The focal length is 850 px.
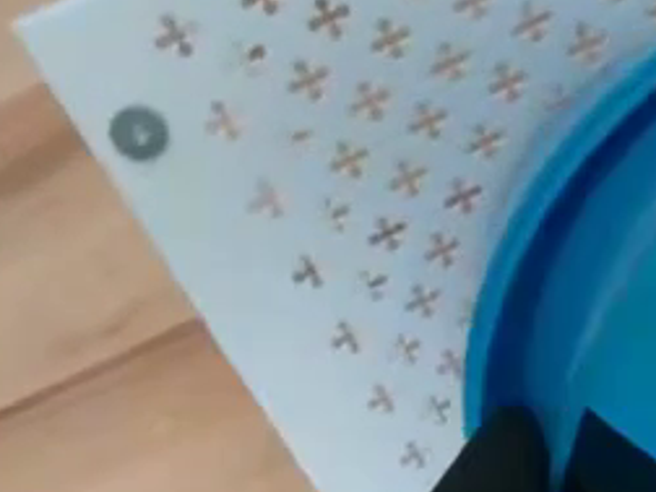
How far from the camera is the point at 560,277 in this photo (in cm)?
11.7

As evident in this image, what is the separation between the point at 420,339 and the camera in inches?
6.88

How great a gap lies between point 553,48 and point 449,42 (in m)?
0.02

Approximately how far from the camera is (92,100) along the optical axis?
155 millimetres

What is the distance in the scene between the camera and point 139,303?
0.32 metres

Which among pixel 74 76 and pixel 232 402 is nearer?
pixel 74 76

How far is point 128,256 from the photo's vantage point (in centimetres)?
30.9

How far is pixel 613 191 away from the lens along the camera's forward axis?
117mm

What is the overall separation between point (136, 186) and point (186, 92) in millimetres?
20

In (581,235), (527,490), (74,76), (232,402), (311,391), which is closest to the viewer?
(527,490)

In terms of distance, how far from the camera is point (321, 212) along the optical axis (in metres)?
0.17

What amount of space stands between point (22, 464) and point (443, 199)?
0.24 metres

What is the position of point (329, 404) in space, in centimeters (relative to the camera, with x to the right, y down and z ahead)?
(0.1, 3.4, 18.0)

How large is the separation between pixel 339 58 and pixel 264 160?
0.02 metres

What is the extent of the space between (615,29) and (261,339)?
91 millimetres

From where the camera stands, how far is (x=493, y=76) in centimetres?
15.6

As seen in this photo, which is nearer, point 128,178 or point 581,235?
point 581,235

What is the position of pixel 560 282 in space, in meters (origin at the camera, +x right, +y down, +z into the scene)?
(0.033, 0.005, 0.116)

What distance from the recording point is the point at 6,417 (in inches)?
13.03

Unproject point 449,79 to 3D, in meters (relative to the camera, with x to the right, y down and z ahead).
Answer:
(0.023, -0.031, 0.156)

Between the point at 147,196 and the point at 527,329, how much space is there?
3.02 inches

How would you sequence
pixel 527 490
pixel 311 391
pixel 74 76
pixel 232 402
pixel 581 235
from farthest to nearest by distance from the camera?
1. pixel 232 402
2. pixel 311 391
3. pixel 74 76
4. pixel 581 235
5. pixel 527 490

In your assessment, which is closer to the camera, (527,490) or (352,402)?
(527,490)
